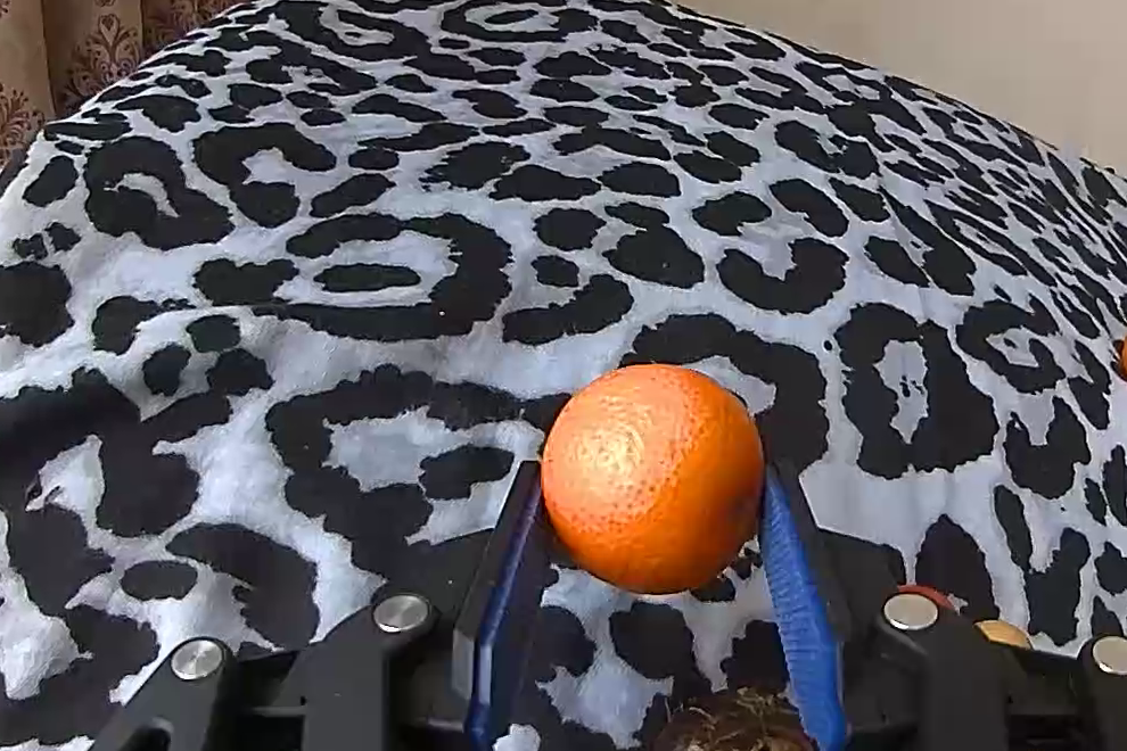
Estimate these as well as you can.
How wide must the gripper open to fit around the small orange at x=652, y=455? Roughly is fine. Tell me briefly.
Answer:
4 centimetres or so.
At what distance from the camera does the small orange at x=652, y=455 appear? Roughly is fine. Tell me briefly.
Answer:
Depth: 10 centimetres.
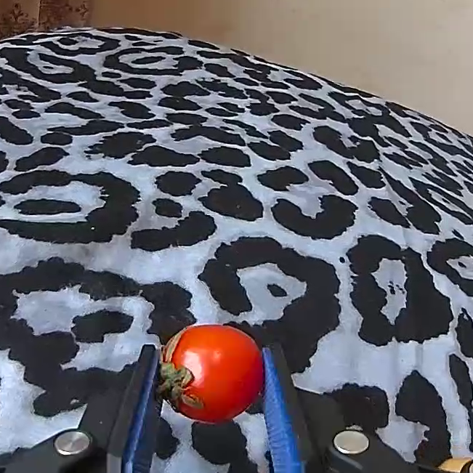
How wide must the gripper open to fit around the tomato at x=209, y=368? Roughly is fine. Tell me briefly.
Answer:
3 centimetres or so.
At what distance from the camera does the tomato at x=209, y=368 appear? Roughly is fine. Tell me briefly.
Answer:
Depth: 11 centimetres.
